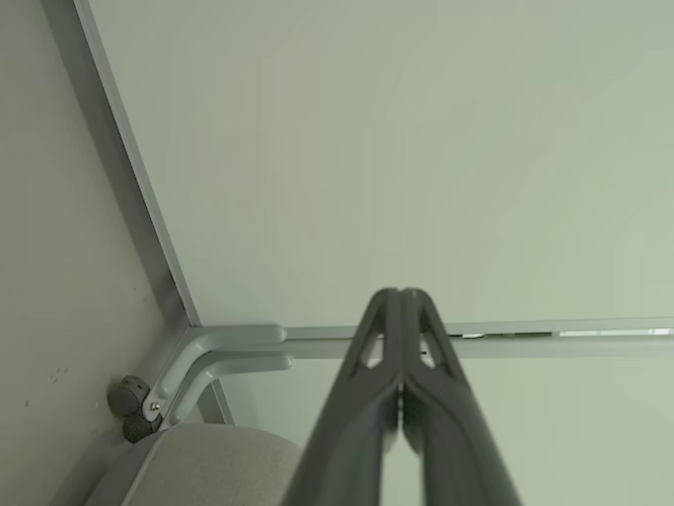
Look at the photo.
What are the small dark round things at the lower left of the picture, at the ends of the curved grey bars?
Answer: They look like caster wheels.
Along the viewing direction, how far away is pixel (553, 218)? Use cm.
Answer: about 74.6 cm
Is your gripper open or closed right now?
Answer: My gripper is closed, with its fingertips together.
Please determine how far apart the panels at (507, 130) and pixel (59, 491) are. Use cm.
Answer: about 80.2 cm
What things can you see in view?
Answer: I can see large pale panels with metal frames, curved grey metal legs with caster wheels, a rounded grey object and my gripper.
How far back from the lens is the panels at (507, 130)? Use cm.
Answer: about 68.9 cm
